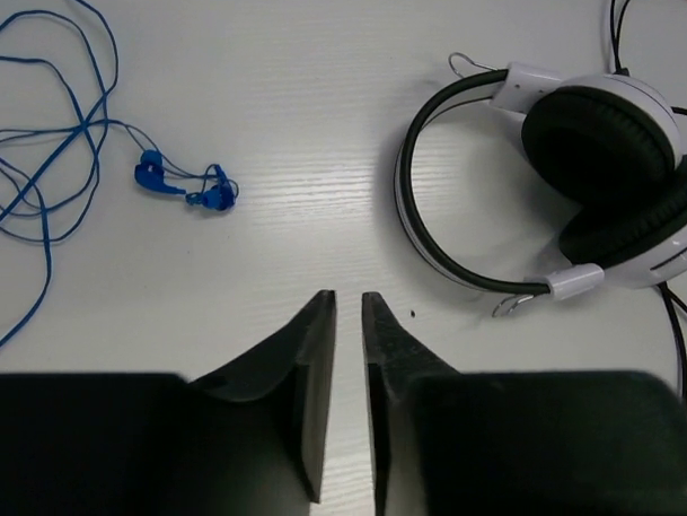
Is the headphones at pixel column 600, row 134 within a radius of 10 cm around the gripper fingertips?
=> no
